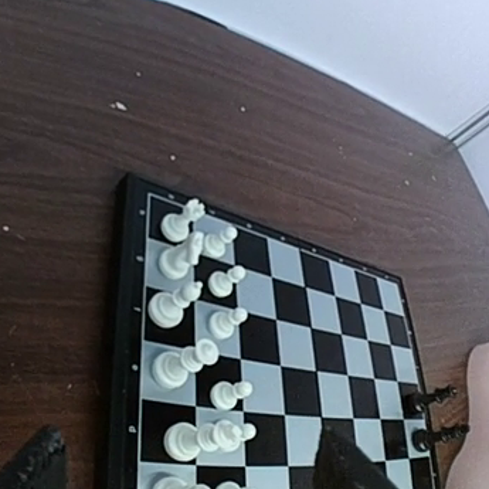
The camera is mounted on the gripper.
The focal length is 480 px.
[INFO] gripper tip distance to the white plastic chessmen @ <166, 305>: 6 in
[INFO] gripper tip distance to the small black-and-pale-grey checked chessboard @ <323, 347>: 9 in
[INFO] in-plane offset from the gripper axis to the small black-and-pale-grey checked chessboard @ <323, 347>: 4 in to the right, then 5 in down
